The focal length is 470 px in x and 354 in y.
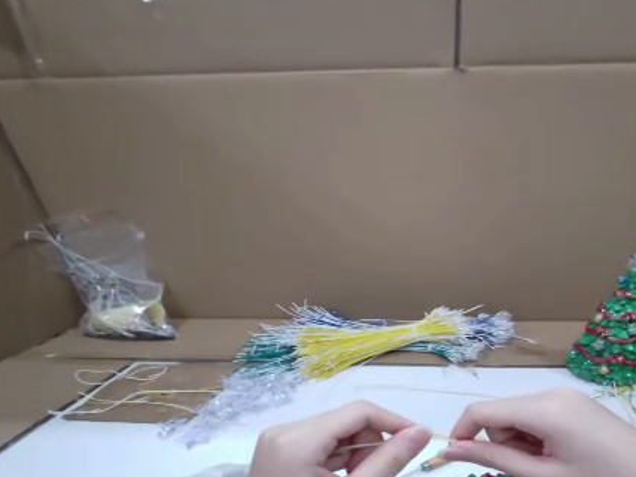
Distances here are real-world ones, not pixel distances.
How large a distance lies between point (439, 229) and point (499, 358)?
0.850ft

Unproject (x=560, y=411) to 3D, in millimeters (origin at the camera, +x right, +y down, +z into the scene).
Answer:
(112, 105, 185)

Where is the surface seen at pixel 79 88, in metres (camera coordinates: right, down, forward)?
(-0.289, -0.234, 0.756)

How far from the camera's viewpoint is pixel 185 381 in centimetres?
57.1

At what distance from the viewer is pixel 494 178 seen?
63.5 centimetres

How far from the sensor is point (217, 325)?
77.8cm

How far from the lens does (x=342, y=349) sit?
0.57 m

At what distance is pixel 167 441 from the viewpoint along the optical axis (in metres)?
0.44

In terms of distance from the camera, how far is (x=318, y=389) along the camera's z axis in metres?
0.52

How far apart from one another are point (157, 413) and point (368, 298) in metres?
0.36

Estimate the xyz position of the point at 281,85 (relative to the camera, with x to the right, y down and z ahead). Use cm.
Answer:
(-3.6, -24.2, 69.7)

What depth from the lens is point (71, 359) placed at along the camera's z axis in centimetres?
67.5

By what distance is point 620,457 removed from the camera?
16.4 centimetres

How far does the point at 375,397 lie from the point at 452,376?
0.10 meters

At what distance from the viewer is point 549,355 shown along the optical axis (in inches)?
21.01
